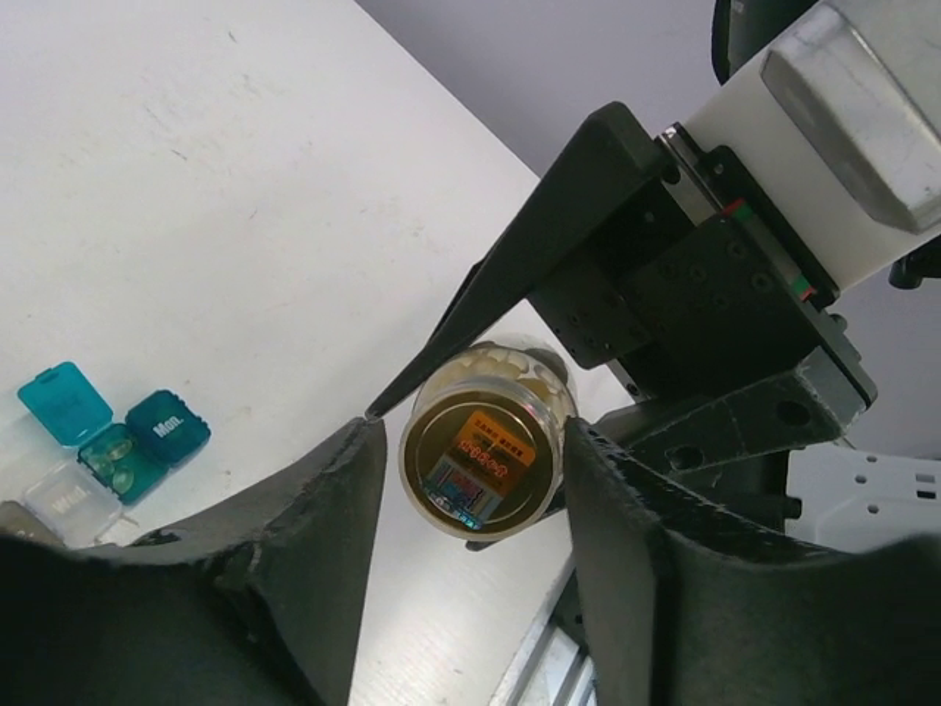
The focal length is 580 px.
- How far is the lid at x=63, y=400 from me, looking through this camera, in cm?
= 28.9
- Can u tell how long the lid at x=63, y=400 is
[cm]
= 4.0
